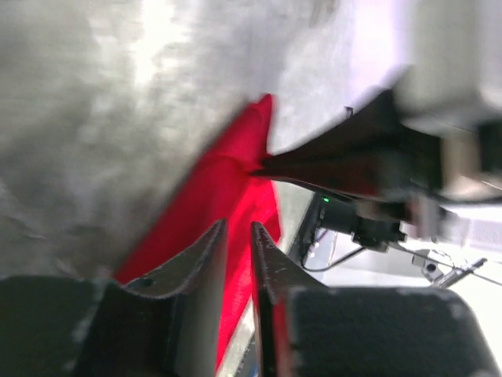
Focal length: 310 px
Query: Which direction, left or right, aligns the end effector with the red cloth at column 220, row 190?
Result: Left.
Query: Quick check: fingertips to the red cloth, along the approach axis, how far? No need to be exact. Spell it out.
Result: Four centimetres.
